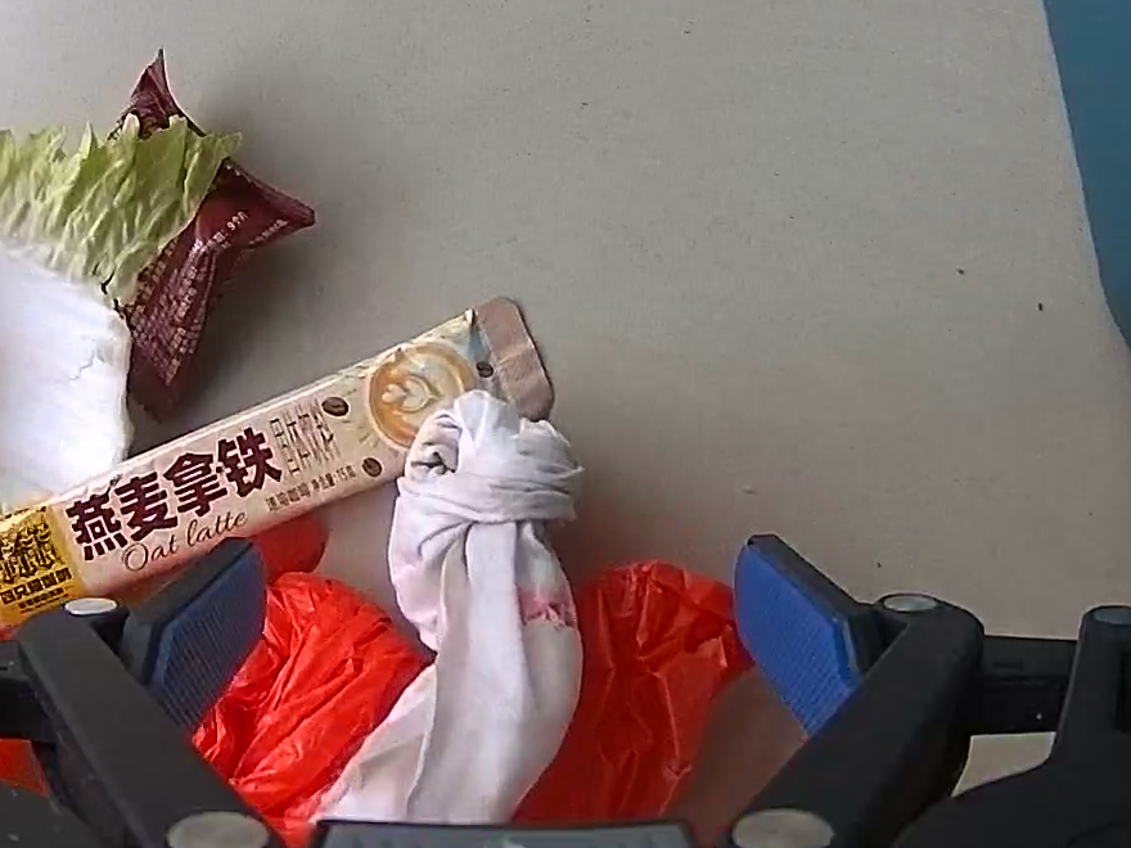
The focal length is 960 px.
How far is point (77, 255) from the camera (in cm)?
19.3
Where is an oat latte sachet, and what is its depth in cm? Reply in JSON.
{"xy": [253, 482], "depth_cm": 20.8}
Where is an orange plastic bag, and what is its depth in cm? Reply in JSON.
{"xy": [320, 677], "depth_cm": 18.0}
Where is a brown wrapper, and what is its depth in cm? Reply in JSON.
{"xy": [204, 276], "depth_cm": 20.1}
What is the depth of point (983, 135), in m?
0.23
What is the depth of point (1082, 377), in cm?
22.9
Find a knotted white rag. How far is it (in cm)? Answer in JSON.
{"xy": [494, 586], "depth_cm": 14.5}
